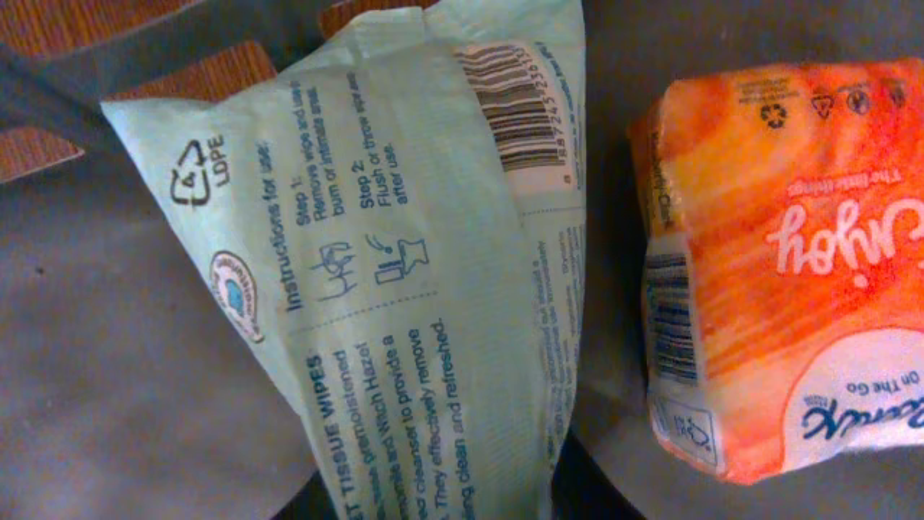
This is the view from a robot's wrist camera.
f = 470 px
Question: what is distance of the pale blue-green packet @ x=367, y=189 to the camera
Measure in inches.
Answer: 2.5 inches

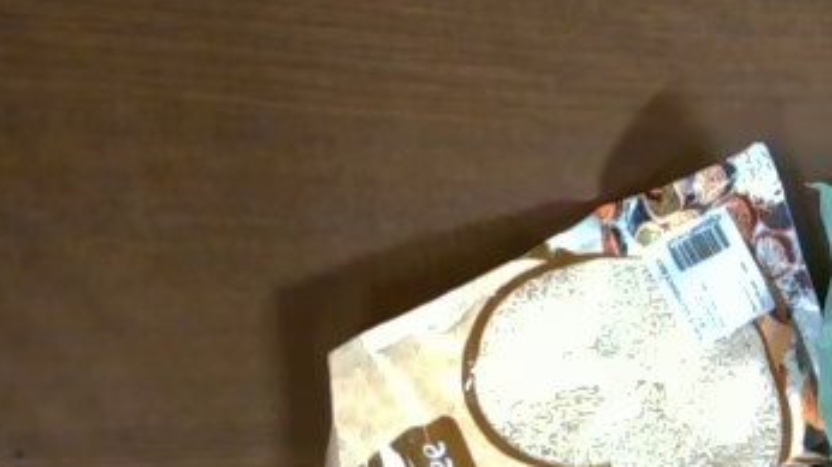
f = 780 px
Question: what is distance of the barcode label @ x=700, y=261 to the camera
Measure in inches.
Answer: 13.1 inches

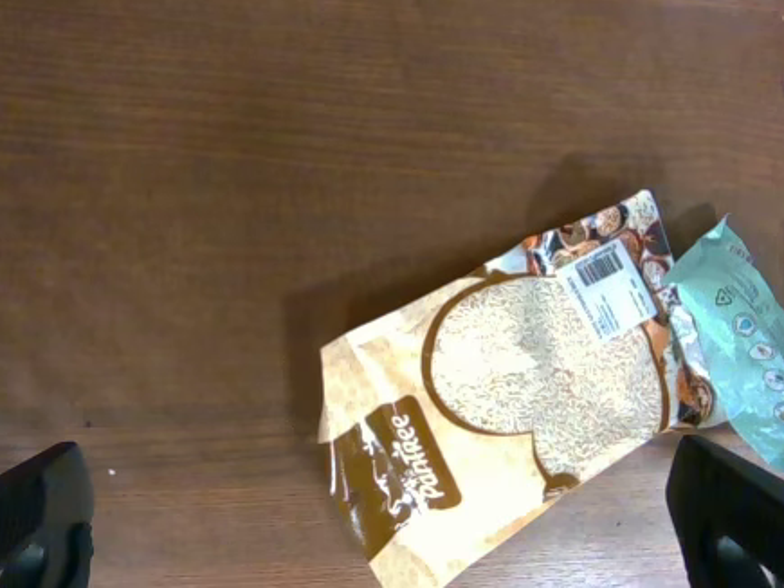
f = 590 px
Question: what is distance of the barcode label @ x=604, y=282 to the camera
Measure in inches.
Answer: 13.1 inches

